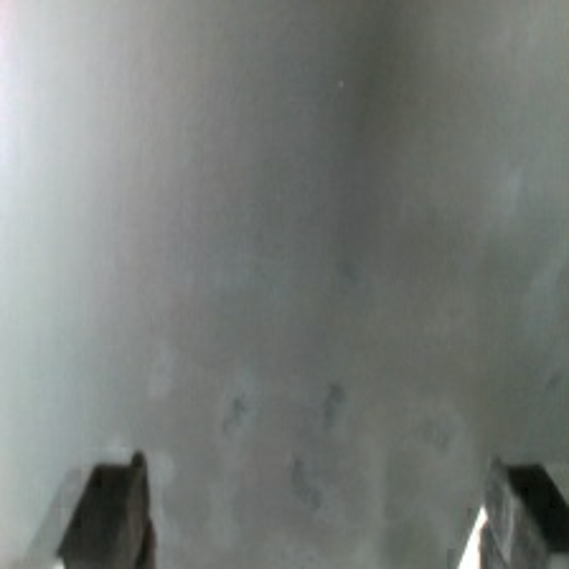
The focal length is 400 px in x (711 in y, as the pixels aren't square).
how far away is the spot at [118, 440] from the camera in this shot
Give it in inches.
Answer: 6.6 inches.
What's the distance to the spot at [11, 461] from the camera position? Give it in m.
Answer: 0.172 metres.
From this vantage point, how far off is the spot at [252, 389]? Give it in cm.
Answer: 15.8 centimetres.
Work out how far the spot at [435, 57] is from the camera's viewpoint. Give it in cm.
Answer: 11.7 centimetres.
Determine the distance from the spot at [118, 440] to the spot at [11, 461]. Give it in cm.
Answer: 4.9 centimetres.
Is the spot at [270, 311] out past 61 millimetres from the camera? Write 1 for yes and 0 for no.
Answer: 1
